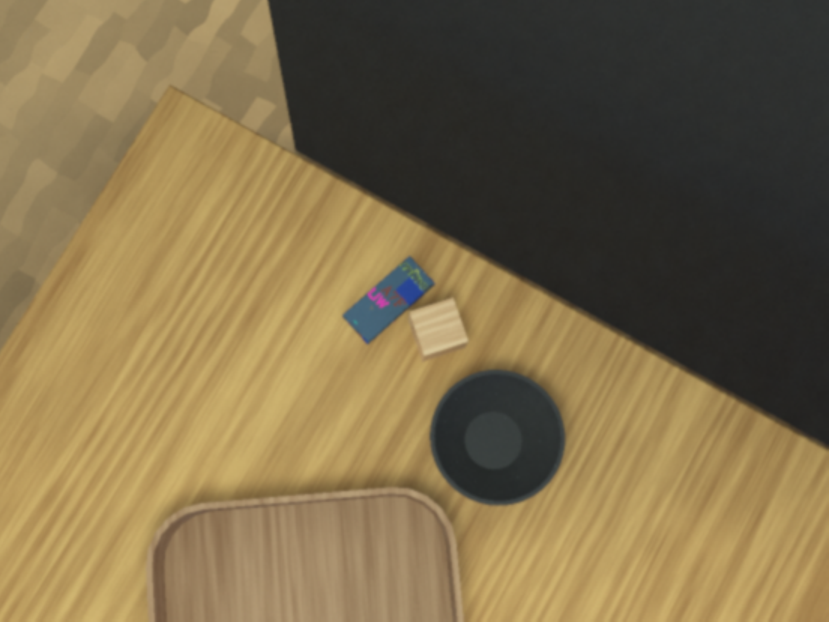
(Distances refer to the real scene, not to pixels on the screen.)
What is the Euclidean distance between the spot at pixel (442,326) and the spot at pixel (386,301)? 2.0 in
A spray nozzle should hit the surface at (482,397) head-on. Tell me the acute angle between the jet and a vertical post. 49 degrees
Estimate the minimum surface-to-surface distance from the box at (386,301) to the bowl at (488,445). 2.8 in
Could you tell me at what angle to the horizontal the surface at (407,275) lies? 0 degrees
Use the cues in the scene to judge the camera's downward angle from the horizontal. 80 degrees
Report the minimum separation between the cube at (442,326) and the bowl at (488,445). 0.9 in
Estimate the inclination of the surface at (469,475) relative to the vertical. 40 degrees
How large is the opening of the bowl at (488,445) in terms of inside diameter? 3.5 in
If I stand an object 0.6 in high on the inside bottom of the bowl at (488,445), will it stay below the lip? Yes
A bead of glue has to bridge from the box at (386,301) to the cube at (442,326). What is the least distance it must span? 0.2 in
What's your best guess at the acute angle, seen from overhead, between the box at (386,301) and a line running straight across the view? 42 degrees
